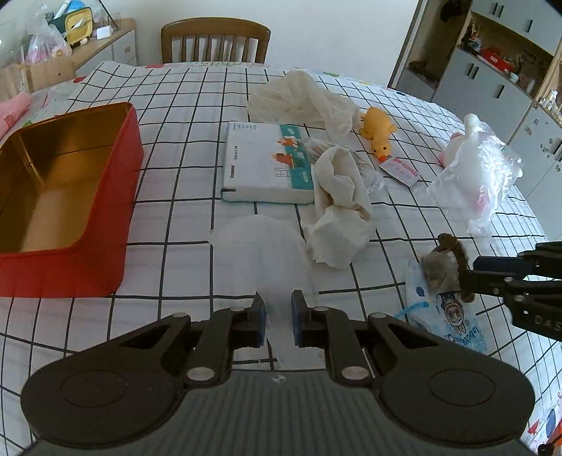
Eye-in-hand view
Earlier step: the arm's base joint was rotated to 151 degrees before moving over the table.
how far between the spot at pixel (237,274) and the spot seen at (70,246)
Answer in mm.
From the spot at pixel (237,274) to the spot seen at (70,246) it is 122 millimeters.
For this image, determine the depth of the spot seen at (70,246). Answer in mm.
The spot seen at (70,246) sits 118 millimeters from the camera.
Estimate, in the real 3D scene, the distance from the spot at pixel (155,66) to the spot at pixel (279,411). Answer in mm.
Measured point to point, the spot at pixel (155,66) and the spot at pixel (279,411) are 612 millimeters apart.
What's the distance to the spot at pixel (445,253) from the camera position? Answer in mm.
The spot at pixel (445,253) is at a depth of 198 millimeters.
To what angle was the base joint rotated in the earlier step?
151 degrees.
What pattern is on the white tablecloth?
A dark grid of lines.
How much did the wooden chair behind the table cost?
Can't tell from the photo.
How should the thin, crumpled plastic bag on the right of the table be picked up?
Pinch a gathered fold gently and lift slowly so it doesn't tear or snag.
